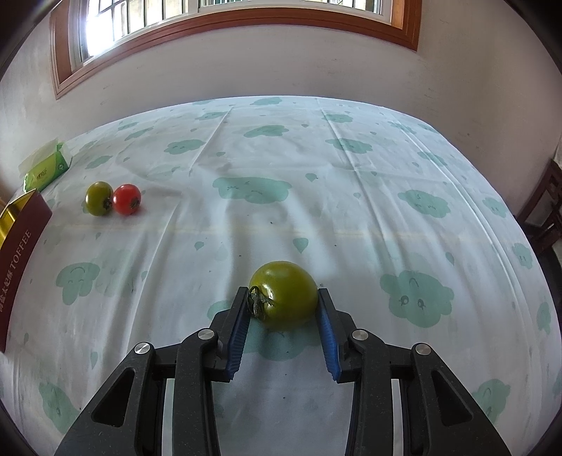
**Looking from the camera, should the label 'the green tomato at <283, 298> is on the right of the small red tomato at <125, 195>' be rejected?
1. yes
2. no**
2. no

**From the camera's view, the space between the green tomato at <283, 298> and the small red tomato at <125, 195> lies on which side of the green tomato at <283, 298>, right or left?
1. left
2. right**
1. left

